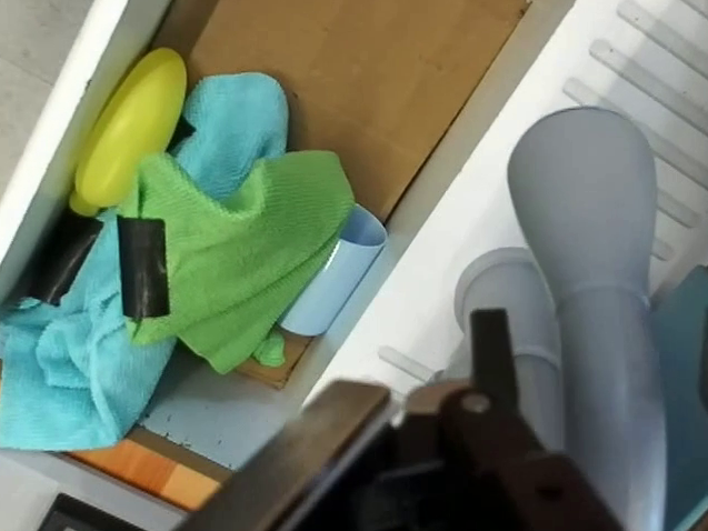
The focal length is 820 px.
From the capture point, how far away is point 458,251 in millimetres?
361

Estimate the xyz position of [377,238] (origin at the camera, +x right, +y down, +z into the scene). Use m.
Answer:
(0.013, -0.015, 0.446)

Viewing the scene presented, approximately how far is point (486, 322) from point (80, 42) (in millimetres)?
273

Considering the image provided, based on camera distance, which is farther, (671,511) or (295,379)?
(295,379)

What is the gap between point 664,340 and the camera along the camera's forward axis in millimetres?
274

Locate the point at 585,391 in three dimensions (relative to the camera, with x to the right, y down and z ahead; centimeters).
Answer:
(4.5, 2.5, 15.5)

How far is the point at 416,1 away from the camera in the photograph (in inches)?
16.36

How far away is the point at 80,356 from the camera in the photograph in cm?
41.7

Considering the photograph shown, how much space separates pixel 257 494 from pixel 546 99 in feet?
0.862

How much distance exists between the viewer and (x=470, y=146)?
1.167 feet

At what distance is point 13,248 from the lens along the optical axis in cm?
41.2

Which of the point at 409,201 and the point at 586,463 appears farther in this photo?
the point at 409,201

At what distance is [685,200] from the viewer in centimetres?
33.8

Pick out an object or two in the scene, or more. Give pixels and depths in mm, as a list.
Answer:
- spout (588, 193): 180 mm

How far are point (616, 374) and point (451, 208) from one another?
206 millimetres

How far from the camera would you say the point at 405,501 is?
11.7 centimetres

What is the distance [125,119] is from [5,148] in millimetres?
679

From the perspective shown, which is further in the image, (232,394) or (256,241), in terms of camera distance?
(232,394)
